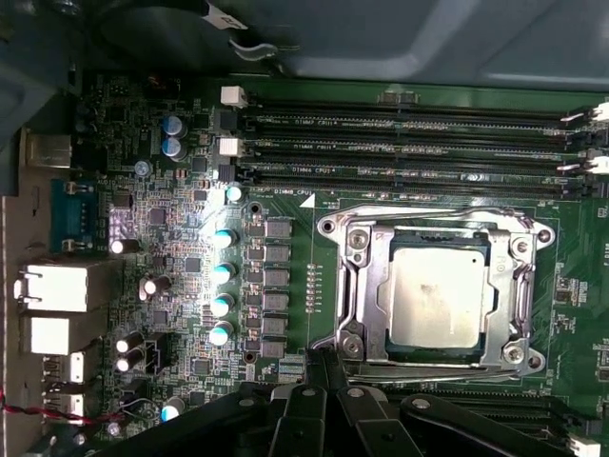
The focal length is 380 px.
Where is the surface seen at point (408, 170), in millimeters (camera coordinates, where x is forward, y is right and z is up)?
(162, 46, 28)

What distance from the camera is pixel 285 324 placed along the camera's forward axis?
0.162 metres

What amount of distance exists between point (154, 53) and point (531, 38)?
133 mm

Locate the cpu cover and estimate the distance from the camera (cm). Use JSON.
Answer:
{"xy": [361, 286], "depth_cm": 16.0}

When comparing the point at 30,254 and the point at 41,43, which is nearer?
the point at 41,43

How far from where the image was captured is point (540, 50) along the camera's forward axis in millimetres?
130

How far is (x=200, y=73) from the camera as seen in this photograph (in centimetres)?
16.3

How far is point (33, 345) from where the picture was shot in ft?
0.460

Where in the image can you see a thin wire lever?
(420, 215)

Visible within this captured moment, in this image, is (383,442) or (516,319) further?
(516,319)

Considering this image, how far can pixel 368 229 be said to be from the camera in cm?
15.9

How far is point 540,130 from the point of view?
159 millimetres

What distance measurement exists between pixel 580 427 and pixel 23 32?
9.29 inches

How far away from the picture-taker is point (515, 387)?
0.546ft

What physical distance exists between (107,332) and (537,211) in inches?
7.76

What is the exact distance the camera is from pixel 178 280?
0.548ft

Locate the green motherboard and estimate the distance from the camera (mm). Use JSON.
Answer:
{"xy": [285, 152], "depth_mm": 162}

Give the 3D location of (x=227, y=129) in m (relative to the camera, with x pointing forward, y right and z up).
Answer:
(0.145, -0.029, 0.041)

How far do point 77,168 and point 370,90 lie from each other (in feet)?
0.402

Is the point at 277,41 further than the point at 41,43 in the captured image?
Yes
